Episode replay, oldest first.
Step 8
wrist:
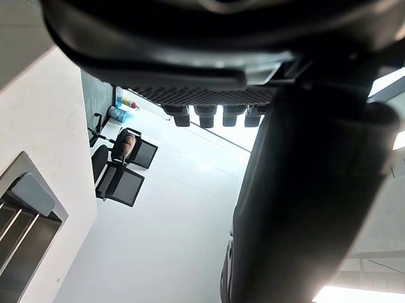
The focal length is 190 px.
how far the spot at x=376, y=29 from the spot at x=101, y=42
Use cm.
6.0cm

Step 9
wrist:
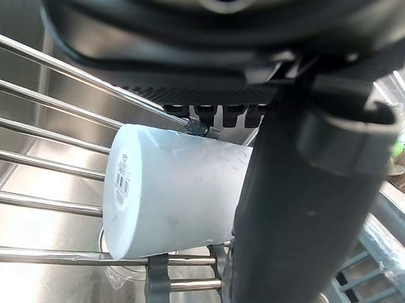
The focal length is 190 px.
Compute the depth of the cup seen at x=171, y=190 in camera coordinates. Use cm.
8.5cm

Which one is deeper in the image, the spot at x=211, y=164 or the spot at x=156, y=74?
The spot at x=211, y=164

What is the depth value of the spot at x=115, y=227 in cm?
9.1cm

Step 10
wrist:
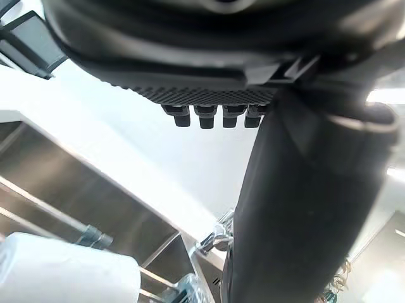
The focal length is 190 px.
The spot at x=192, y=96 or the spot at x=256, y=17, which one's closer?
The spot at x=256, y=17

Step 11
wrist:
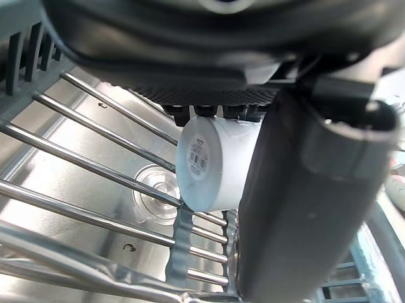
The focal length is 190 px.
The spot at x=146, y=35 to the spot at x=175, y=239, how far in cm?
16.7cm

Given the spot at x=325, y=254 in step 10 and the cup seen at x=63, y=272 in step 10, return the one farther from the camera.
The cup seen at x=63, y=272 in step 10

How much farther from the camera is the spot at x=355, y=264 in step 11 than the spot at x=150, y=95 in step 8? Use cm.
15.3cm

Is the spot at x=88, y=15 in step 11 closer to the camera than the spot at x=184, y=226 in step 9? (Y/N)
Y

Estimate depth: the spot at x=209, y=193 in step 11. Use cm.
10.9cm

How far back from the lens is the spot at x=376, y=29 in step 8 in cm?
3.9cm

